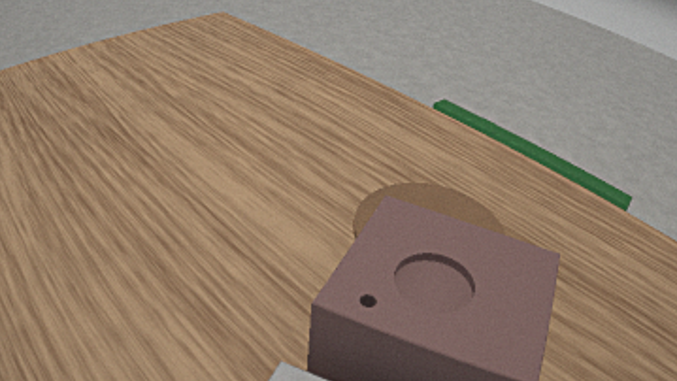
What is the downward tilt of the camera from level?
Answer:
About 36 deg
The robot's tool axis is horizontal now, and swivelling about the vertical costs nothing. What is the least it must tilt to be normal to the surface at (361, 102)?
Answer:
About 90 deg
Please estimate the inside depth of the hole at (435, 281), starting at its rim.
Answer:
About 0.4 centimetres
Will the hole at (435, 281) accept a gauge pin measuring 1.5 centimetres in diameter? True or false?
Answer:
True
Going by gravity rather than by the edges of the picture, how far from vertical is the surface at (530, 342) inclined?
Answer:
About 90 deg
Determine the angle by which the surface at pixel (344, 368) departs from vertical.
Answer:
About 0 deg
